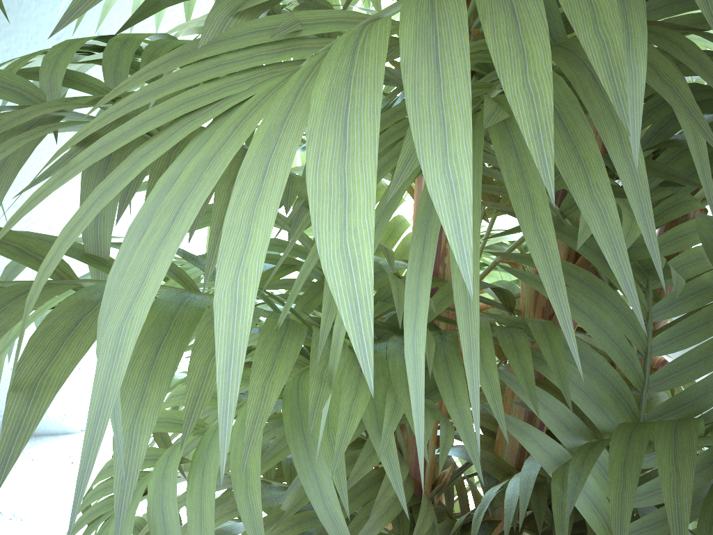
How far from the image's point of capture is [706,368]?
321 mm

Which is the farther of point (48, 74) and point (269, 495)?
point (269, 495)

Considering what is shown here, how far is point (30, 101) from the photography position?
0.25 meters

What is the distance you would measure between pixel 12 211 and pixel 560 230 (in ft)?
4.38

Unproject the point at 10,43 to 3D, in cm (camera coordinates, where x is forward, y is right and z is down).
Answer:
(108, -60, -39)

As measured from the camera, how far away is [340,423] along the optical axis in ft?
0.77

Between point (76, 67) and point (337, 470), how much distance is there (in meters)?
0.22

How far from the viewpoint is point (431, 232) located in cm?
21

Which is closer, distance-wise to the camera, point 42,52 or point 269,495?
point 42,52

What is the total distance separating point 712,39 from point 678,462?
0.53 ft

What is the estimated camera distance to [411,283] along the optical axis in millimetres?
204

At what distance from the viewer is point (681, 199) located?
0.36m

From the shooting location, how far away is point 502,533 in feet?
1.27

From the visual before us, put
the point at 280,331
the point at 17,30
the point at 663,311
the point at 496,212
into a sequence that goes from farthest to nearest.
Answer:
the point at 17,30 > the point at 496,212 > the point at 663,311 > the point at 280,331

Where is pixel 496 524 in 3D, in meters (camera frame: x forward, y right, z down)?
(0.40, 0.09, 0.17)

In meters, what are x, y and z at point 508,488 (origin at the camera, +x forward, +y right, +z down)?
(0.32, 0.08, 0.12)

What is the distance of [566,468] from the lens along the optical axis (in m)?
0.29

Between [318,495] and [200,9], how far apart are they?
1.09 metres

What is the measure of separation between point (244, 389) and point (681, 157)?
0.30 metres

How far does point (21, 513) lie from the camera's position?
1634 millimetres

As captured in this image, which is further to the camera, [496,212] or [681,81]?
[496,212]

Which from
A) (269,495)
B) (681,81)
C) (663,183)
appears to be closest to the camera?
(681,81)

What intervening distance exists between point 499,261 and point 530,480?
144 mm
